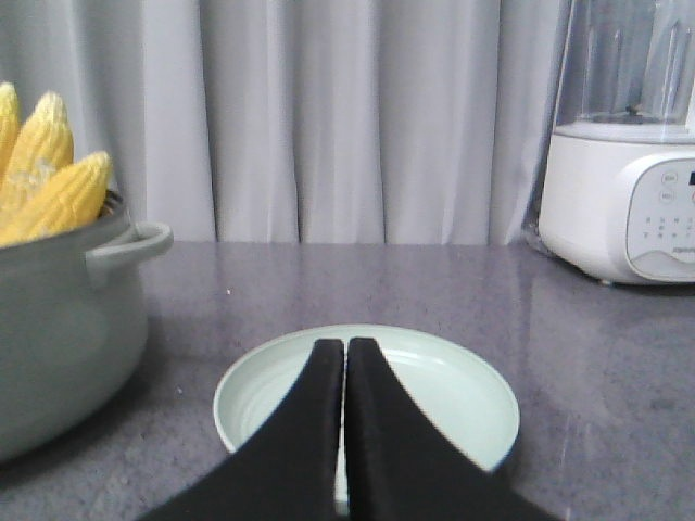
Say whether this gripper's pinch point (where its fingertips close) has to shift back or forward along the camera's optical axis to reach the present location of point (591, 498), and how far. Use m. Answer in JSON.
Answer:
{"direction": "forward", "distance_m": 0.189}

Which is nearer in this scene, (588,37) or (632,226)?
(632,226)

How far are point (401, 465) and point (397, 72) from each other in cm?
73.1

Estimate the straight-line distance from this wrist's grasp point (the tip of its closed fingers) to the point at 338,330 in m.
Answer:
0.335

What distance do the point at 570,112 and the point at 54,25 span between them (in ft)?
2.291

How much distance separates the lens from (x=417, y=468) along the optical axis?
0.230ft

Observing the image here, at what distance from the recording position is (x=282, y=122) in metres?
0.750

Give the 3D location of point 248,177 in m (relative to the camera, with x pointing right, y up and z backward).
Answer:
(-0.147, 0.097, -0.796)

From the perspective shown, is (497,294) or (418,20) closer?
(497,294)

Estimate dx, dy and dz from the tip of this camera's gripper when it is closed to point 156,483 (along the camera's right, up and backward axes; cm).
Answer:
(-11.1, -11.0, -19.7)

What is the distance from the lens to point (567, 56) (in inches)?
28.19

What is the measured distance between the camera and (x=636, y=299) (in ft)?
1.980

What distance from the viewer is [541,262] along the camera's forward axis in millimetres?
725

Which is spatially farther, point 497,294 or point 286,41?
point 286,41

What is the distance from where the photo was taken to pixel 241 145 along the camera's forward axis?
784mm

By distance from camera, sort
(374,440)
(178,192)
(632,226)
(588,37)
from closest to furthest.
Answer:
1. (374,440)
2. (632,226)
3. (588,37)
4. (178,192)

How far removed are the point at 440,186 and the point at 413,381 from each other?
436 millimetres

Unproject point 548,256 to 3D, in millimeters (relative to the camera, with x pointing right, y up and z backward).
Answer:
(275, -19, -744)

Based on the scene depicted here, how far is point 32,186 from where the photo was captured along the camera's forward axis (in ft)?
1.370

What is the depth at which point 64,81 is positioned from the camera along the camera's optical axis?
749 mm

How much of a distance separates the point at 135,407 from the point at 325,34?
54.6cm

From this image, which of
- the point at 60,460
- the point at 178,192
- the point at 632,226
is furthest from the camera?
the point at 178,192

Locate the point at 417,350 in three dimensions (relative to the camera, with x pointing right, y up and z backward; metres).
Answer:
(0.056, -0.086, -0.432)

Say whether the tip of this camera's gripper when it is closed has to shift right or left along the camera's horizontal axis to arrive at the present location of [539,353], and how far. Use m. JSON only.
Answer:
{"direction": "right", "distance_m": 0.168}

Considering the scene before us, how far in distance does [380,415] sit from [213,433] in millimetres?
311

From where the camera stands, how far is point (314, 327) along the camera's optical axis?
0.523m
